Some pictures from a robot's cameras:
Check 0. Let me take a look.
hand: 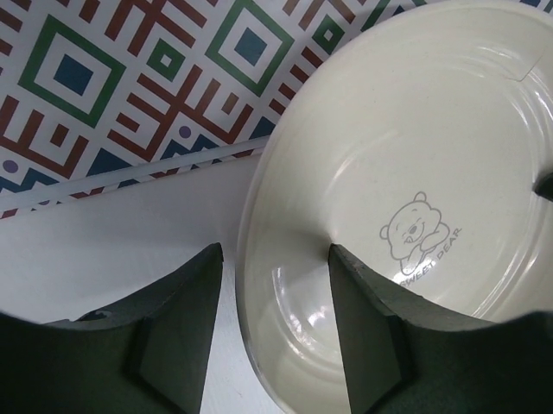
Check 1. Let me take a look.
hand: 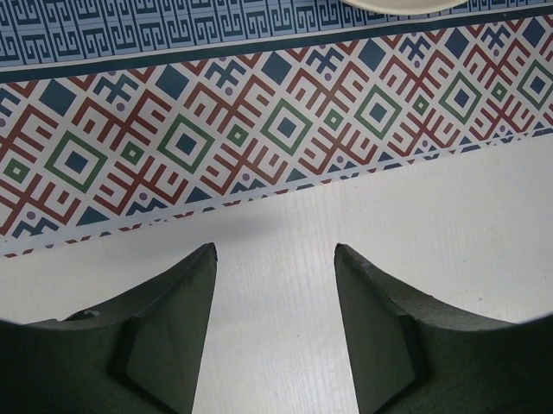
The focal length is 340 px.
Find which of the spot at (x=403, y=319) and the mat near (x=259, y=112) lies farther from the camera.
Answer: The mat near (x=259, y=112).
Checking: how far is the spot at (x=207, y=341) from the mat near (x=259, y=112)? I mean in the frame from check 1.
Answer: 15.0 cm.
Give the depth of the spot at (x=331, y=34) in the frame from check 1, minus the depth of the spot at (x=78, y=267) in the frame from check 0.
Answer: 6.6 cm.
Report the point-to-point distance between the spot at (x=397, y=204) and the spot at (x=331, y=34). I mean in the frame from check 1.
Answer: 11.8 cm.
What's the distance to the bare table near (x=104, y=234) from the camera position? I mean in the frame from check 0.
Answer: 13.8 cm.
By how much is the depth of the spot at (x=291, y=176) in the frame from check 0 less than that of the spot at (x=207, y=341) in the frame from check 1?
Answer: 8.3 cm.
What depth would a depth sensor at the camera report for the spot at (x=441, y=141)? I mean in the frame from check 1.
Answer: 23.2 cm.
